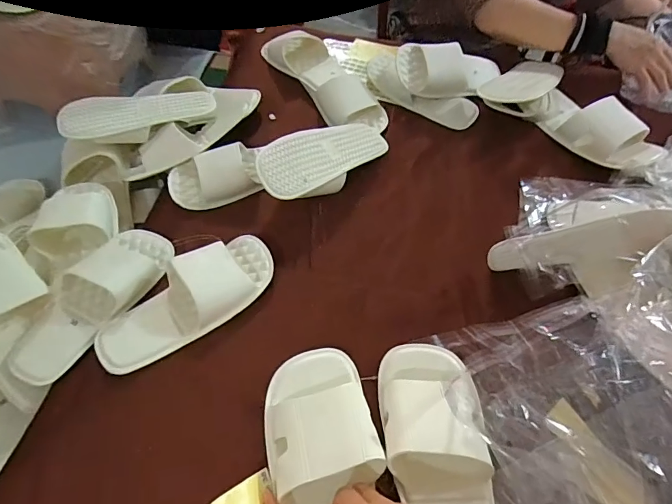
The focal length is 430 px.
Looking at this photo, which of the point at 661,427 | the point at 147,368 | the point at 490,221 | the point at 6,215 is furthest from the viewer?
the point at 6,215

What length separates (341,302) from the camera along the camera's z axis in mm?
584

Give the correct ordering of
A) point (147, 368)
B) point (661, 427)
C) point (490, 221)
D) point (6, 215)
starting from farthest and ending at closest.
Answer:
point (6, 215)
point (490, 221)
point (147, 368)
point (661, 427)

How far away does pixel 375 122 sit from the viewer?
74.3cm

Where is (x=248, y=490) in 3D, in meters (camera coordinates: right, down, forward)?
(-0.087, 0.241, 0.440)

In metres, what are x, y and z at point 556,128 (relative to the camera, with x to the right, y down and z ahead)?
(0.383, -0.214, 0.730)

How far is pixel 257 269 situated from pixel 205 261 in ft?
0.220

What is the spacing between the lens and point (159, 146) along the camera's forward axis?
2.222 ft

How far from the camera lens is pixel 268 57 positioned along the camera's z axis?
0.835 meters

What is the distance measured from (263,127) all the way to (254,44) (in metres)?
0.254

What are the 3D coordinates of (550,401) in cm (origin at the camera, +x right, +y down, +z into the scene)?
(24.4, 17.0, 47.9)

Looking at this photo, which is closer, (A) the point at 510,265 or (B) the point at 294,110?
(A) the point at 510,265

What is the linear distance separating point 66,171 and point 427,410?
65.4 centimetres

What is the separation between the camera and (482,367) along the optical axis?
1.653 feet

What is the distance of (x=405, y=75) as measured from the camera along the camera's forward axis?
734 mm

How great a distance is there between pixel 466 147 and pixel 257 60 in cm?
44.9

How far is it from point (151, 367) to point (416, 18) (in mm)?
972

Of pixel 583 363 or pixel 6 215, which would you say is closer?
pixel 583 363

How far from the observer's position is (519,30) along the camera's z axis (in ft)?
2.591

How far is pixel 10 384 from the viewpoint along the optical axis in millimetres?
534

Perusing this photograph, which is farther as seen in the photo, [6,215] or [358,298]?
[6,215]

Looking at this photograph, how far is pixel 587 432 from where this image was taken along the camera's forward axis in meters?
0.466

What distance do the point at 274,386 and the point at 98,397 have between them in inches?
7.98
